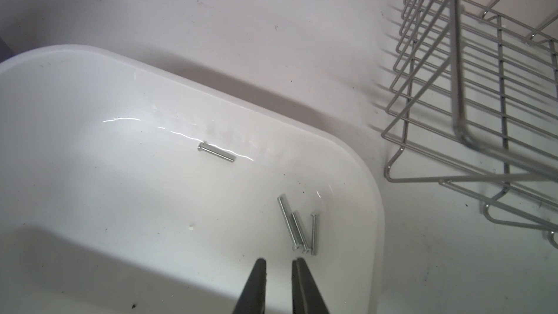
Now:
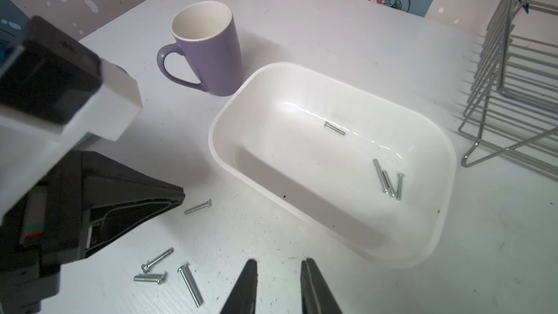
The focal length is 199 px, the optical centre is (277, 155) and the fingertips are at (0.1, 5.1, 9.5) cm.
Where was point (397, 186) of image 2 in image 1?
[311, 233]
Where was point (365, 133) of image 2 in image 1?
[263, 155]
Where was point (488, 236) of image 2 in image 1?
[413, 269]
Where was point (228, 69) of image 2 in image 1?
out of view
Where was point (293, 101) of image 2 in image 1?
[138, 113]
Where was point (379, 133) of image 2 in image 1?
[282, 156]
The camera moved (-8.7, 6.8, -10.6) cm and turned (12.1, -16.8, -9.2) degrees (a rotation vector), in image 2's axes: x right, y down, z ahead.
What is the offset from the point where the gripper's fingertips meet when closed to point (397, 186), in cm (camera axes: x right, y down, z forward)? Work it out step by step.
Match in image 1: (311, 233)
Lens distortion: small
With the camera's turn undone = (311, 233) rotated by (-12.1, 16.8, 9.2) degrees = (364, 309)
Shift in y = 309 - 186 = 123 px
Pixels from centre = 309 - 155 = 154 px
Depth = (focal length * move down - pixels from centre * move ahead) / shift = (199 * 6.8 - 154 * (-10.6)) / 123 = (1353.2 - (-1632.4)) / 123 = 2985.6 / 123 = 24.3 cm
Right of the camera ≈ 14.7 cm
Down from the camera ≈ 3.5 cm
Offset = (right, down, depth) - fingertips = (14.7, 3.5, 24.3) - (0.1, 5.1, 9.5) = (14.6, -1.6, 14.8) cm
Between the fingers? no
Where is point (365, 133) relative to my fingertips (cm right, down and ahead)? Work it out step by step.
Match in image 1: (263, 155)
Lens distortion: small
With the camera's turn undone = (263, 155) rotated by (-12.1, 16.8, 9.2) degrees = (319, 201)
Shift in y = 201 - 133 = 68 px
Pixels from centre = 201 - 155 = 46 px
Depth = (focal length * move down - pixels from centre * move ahead) / shift = (199 * 6.8 - 46 * (-10.6)) / 68 = (1353.2 - (-487.6)) / 68 = 1840.8 / 68 = 27.1 cm
Right of the camera ≈ 11.9 cm
Down from the camera ≈ -2.7 cm
Offset = (right, down, depth) - fingertips = (11.9, -2.7, 27.1) - (0.1, 5.1, 9.5) = (11.8, -7.8, 17.6) cm
Between the fingers? no
